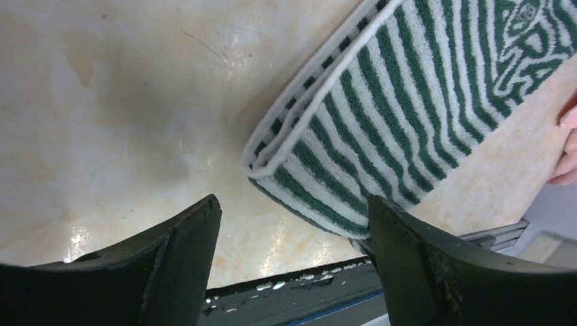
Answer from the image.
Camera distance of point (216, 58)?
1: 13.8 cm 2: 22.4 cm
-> 1: 13.8 cm
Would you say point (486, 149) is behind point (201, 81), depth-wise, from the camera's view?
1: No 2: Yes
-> 2: Yes
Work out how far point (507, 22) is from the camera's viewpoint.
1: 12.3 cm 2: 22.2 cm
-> 2: 22.2 cm
